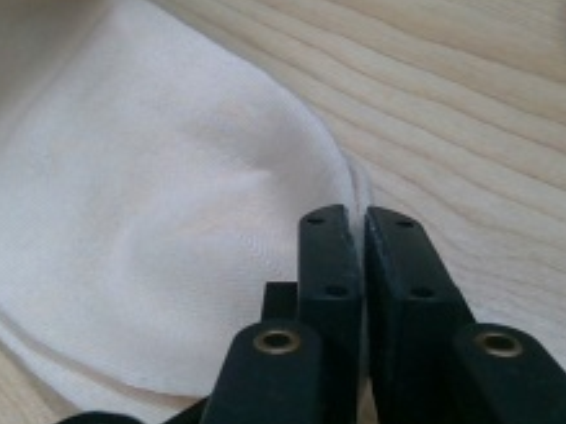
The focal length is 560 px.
Operator: Estimate the distance from the camera to the spot at column 187, row 125. (in cm)
Robot: 13.4
Operator: Estimate the distance from the camera to the spot at column 303, row 192. (in cm)
Robot: 11.5
Operator: Estimate the distance from the camera to the spot at column 513, row 127. (in cm)
Robot: 14.3
Operator: Estimate the distance from the camera to the spot at column 295, row 71. (in cm)
Robot: 16.0
Operator: Estimate the distance from the camera to the spot at column 3, row 91. (in cm)
Robot: 14.1
